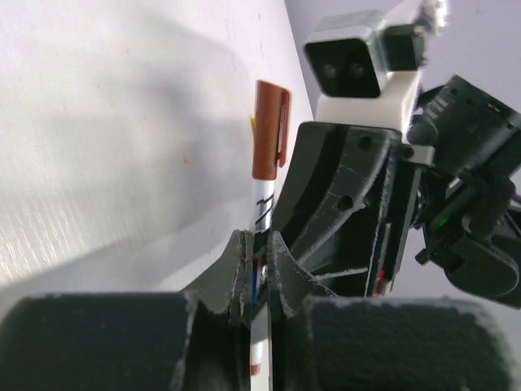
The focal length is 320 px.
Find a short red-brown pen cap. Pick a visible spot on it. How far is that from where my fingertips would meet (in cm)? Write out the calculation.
Where the fingertips would meet: pixel (261, 237), depth: about 14.9 cm
Short red-brown pen cap: pixel (273, 98), depth: about 12.7 cm
Ahead = object depth - fingertip depth = 12.7 - 14.9 = -2.2 cm
Right of the fingertips: about 0.5 cm
Down from the fingertips: about -5.8 cm
Total distance = sqrt(ahead^2 + right^2 + down^2) = sqrt((-2.2)^2 + 0.5^2 + (-5.8)^2) = 6.2 cm
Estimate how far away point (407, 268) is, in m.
0.638
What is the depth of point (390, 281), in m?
0.185
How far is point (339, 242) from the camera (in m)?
0.177
